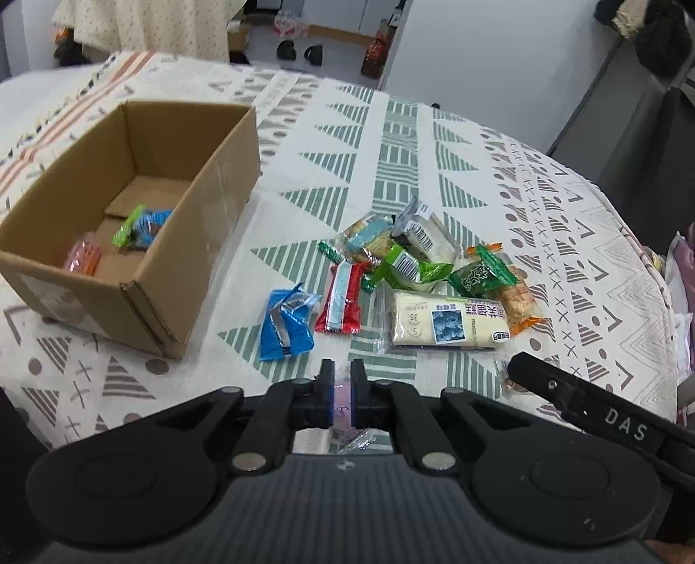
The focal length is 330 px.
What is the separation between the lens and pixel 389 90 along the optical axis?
1315 mm

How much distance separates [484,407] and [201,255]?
0.19 meters

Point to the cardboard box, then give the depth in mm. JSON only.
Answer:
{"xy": [183, 286], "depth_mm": 178}

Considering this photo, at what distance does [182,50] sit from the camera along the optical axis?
59.2 centimetres

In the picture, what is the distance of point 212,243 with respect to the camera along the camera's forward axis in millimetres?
213

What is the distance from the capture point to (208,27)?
23.55 inches

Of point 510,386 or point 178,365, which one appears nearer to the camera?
point 178,365

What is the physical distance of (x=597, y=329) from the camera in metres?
0.31

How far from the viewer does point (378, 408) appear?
9.6 cm

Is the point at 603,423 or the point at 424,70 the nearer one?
the point at 603,423

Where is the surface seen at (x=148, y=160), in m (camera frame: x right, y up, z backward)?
(-0.209, 0.139, -0.281)

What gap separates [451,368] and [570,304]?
209 mm

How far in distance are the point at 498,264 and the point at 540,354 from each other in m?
0.10

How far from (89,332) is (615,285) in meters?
0.62

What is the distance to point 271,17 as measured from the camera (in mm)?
2089

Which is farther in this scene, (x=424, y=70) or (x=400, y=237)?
(x=424, y=70)

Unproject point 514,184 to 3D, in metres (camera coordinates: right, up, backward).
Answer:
(0.268, 0.165, -0.439)

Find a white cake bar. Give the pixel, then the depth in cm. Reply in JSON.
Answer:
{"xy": [448, 323], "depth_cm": 24.5}

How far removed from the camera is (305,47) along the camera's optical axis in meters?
1.73

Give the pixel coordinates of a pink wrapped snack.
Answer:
[342,397]
